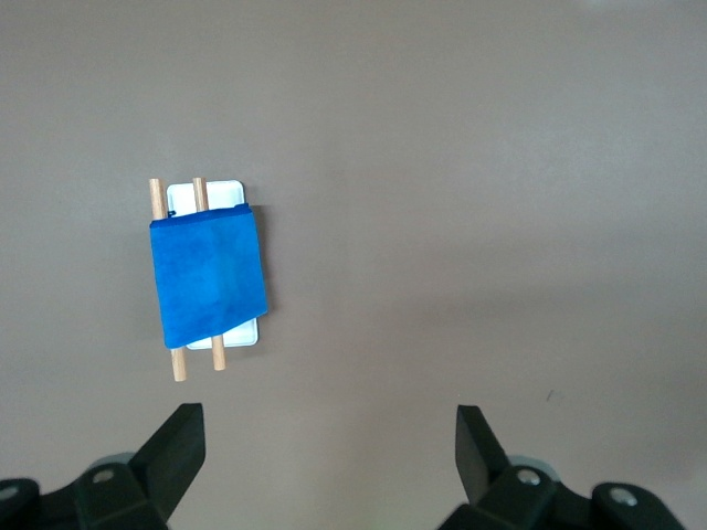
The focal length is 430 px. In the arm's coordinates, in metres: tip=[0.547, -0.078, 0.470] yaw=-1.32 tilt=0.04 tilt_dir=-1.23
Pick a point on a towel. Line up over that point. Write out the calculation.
Towel: at (204, 251)
Spot straight below the gripper: (337, 285)
Gap right in the image ~ -0.156 m
Gap up in the image ~ 0.059 m
Image right, in the arm's axes = (cos(yaw), sin(yaw)) = (cos(-1.32), sin(-1.32)) = (0.248, -0.969)
Image up, in the arm's axes = (-sin(yaw), cos(yaw)) = (0.969, 0.248)
Move = gap right * image right + gap up * image up = -0.156 * (0.248, -0.969) + 0.059 * (0.969, 0.248) = (0.018, 0.166) m
Goal = tip + move = (0.547, -0.078) + (0.018, 0.166) = (0.565, 0.088) m
Length of the move = sqrt(0.018**2 + 0.166**2) = 0.167 m
Lined up before the move (within 0.02 m)? 0.167 >= 0.02, so no
